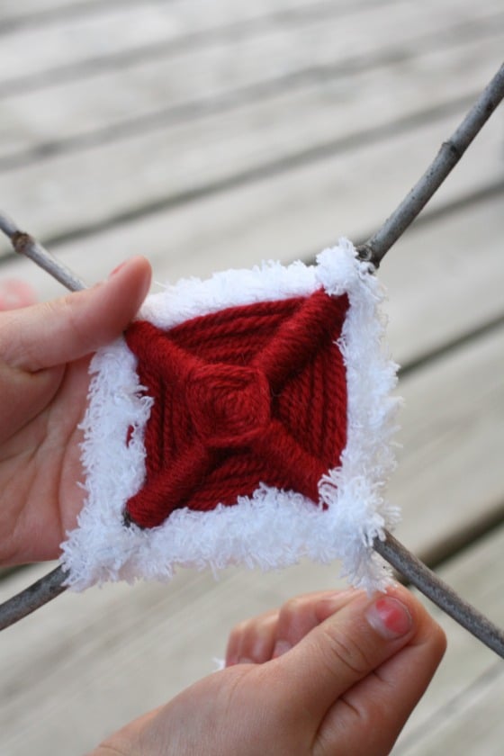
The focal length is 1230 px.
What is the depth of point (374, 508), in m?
0.344
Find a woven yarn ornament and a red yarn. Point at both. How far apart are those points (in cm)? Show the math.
Woven yarn ornament: at (240, 428), depth ~ 35.7 cm
Red yarn: at (241, 404), depth ~ 35.6 cm
Offset across the image ~ 0.7 cm
Depth offset = 35.7 - 35.6 = 0.1 cm
Distance = sqrt(offset across the image**2 + depth offset**2) = sqrt(0.7**2 + 0.1**2) = 0.7 cm
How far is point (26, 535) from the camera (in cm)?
43.0
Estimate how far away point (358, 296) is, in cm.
35.9
